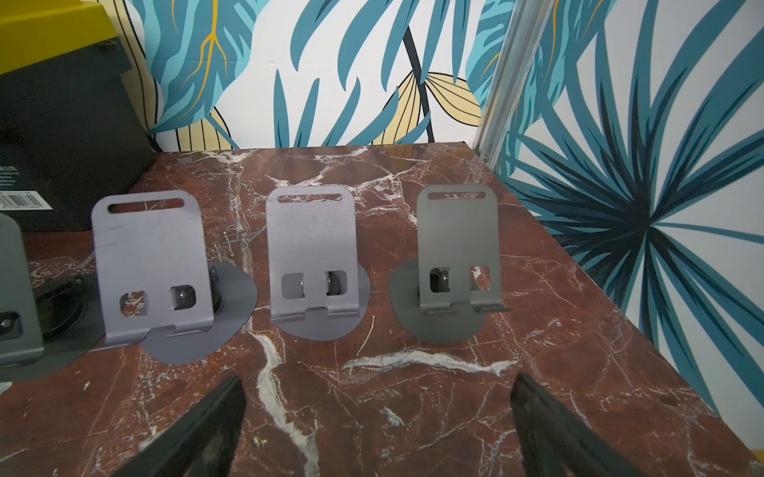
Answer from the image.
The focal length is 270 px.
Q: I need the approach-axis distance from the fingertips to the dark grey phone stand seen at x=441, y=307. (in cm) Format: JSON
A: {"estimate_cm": 8.4}
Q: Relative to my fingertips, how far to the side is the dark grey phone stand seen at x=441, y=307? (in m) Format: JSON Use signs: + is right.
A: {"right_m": 0.045}
